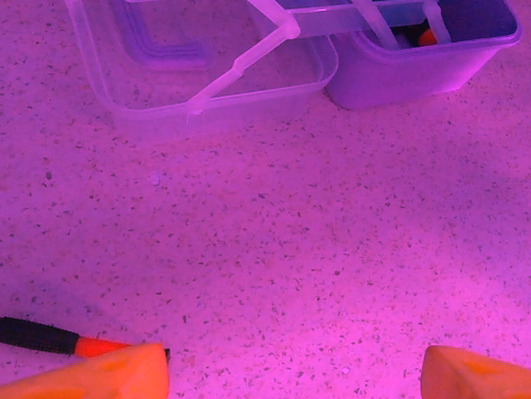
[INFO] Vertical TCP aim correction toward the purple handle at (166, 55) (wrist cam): up
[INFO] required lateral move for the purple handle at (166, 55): left
